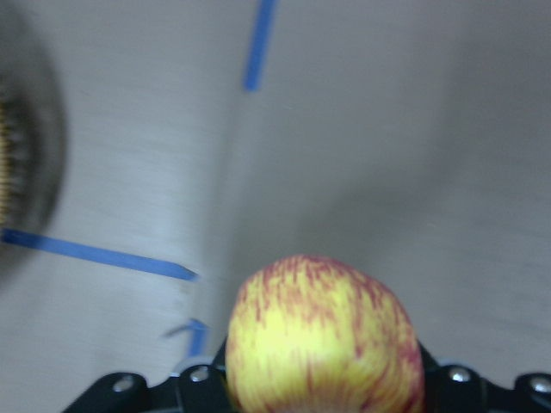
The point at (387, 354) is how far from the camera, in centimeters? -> 10.4 centimeters
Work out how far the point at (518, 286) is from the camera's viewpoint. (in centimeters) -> 24.6 centimeters
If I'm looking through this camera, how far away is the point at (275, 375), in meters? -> 0.099 meters
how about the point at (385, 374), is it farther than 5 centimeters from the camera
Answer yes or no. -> yes
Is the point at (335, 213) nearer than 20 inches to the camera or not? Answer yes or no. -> yes
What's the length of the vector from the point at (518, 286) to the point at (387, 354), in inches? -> 7.3 inches
